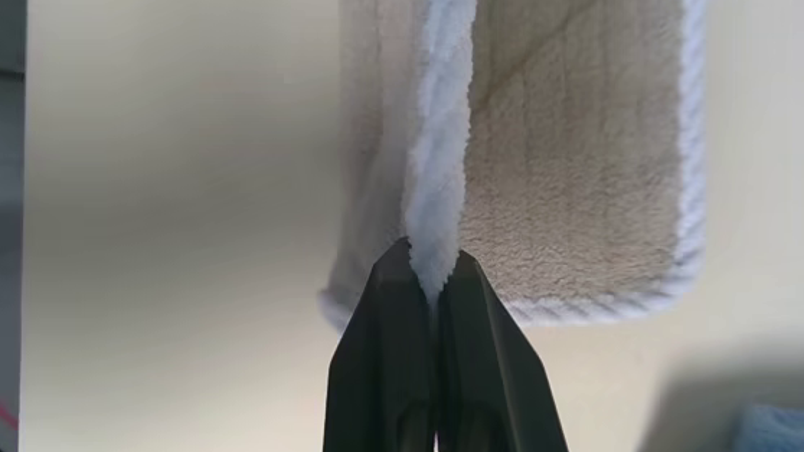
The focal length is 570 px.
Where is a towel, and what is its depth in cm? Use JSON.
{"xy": [522, 13], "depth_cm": 18.3}
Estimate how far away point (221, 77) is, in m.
0.194
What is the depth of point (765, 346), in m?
0.197
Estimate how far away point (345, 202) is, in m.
0.197
